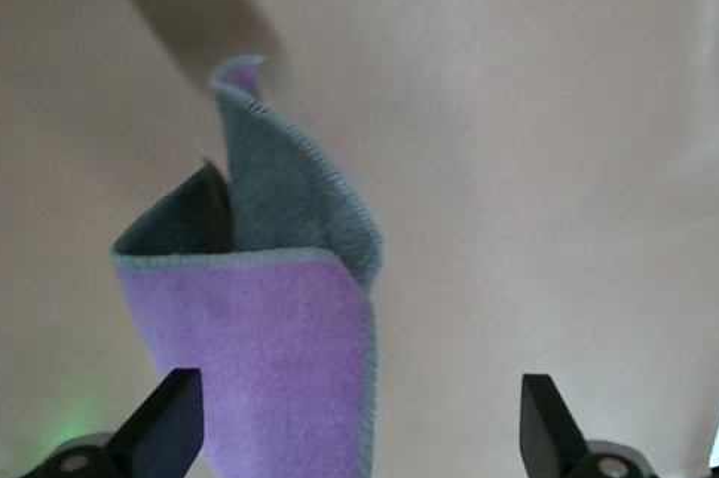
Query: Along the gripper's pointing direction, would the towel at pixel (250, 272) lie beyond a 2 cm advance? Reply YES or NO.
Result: YES
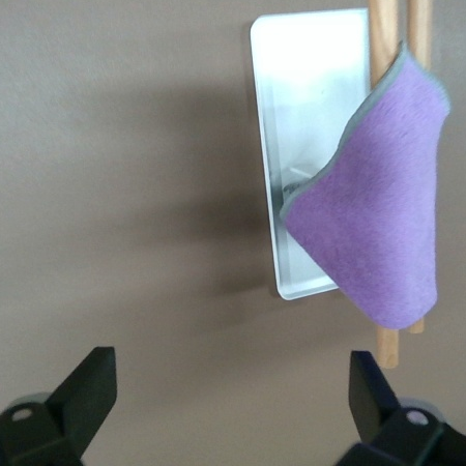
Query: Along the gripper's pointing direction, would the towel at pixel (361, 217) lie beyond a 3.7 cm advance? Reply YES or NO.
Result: YES
